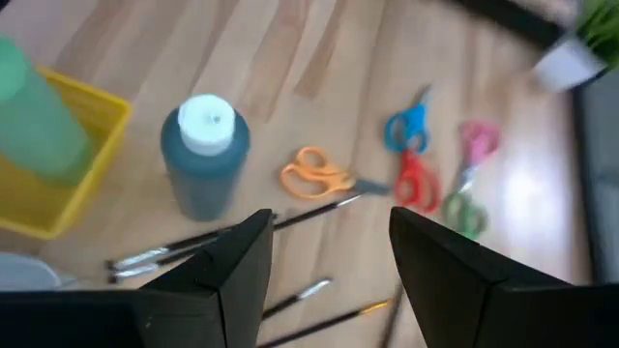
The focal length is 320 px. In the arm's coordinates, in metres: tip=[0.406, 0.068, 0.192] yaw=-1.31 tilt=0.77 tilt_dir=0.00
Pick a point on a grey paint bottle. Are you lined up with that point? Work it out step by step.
Grey paint bottle: pixel (204, 156)
Where the gripper would land if lowered vertically: (268, 273)
Offset right in the picture ≈ -0.055 m
Offset up in the picture ≈ 0.048 m
Picture right, in the arm's axes = (cos(yaw), sin(yaw)) = (cos(-1.31), sin(-1.31)) = (0.258, -0.966)
Picture up, in the arm's axes = (-sin(yaw), cos(yaw)) = (0.966, 0.258)
Move = offset right × picture right + offset up × picture up = -0.055 × (0.258, -0.966) + 0.048 × (0.966, 0.258) = (0.032, 0.066) m
Goal = tip + move = (0.406, 0.068) + (0.032, 0.066) = (0.438, 0.134) m
Length of the move = √(0.032² + 0.066²) = 0.073 m
Lined up (within 0.02 m)? 0.073 ≥ 0.02, so no
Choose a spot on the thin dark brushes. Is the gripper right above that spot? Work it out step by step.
Thin dark brushes: pixel (192, 240)
Where the gripper would land if lowered vertically: (268, 273)
Offset right in the picture ≈ -0.070 m
Offset up in the picture ≈ 0.027 m
Picture right, in the arm's axes = (cos(yaw), sin(yaw)) = (cos(-1.31), sin(-1.31)) = (0.258, -0.966)
Picture up, in the arm's axes = (-sin(yaw), cos(yaw)) = (0.966, 0.258)
Move = offset right × picture right + offset up × picture up = -0.070 × (0.258, -0.966) + 0.027 × (0.966, 0.258) = (0.008, 0.075) m
Goal = tip + move = (0.406, 0.068) + (0.008, 0.075) = (0.414, 0.143) m
Length of the move = √(0.008² + 0.075²) = 0.075 m
Lined up (within 0.02 m)? 0.075 ≥ 0.02, so no
